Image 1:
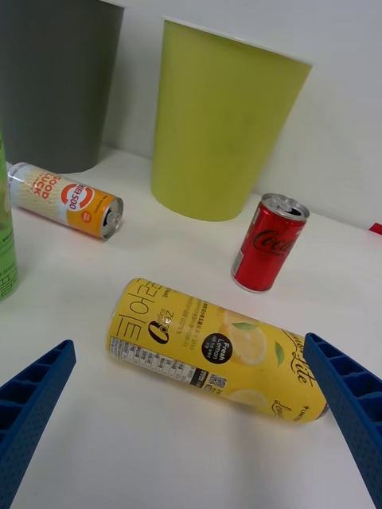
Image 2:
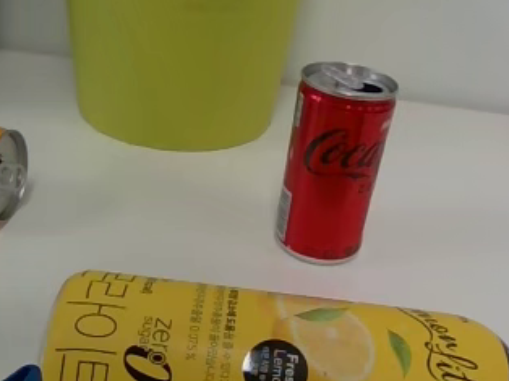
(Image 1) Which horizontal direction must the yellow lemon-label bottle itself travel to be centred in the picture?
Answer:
left
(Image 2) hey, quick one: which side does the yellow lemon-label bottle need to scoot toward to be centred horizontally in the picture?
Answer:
right
